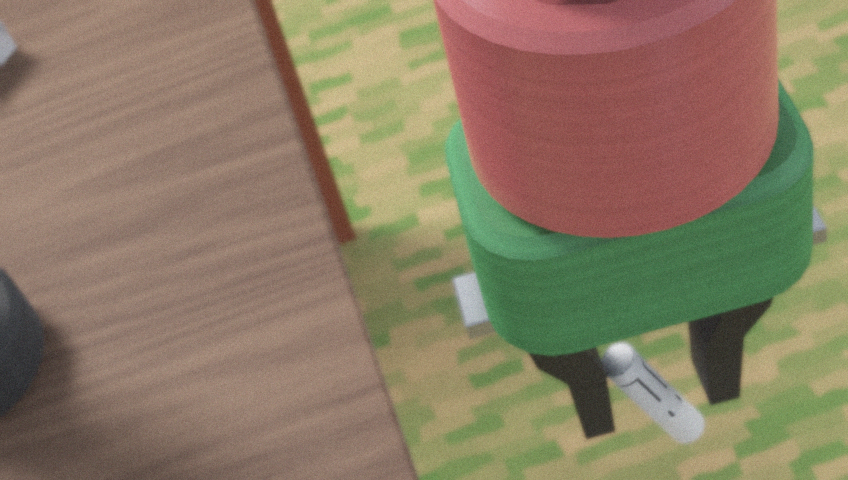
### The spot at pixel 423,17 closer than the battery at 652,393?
nope

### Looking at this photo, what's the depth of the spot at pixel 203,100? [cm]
72.3

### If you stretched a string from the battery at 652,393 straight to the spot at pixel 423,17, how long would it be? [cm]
146.7

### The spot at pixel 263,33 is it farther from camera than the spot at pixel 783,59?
nope

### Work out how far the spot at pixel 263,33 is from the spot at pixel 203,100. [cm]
5.3

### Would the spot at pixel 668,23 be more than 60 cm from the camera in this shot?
nope

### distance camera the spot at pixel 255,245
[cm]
66.4

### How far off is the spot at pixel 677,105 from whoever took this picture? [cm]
27.0

